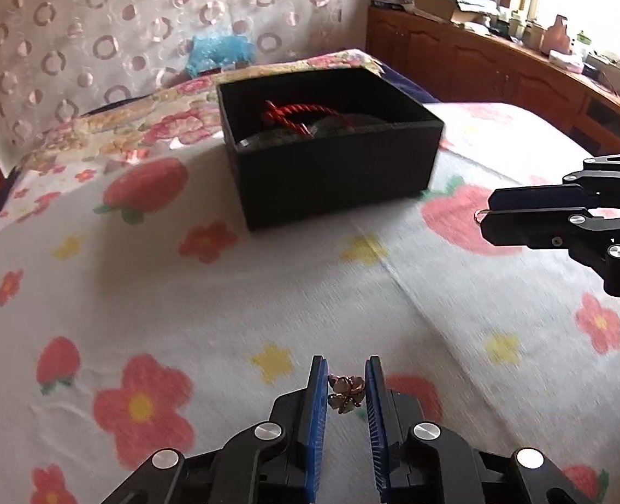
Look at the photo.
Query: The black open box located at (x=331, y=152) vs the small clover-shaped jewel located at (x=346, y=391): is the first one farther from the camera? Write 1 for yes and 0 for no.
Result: 1
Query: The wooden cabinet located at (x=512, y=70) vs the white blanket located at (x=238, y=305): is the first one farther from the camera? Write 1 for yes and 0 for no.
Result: 1
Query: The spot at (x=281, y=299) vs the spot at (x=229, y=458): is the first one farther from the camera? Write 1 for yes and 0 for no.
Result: 1
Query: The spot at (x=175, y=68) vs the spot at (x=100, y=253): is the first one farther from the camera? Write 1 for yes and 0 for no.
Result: 1
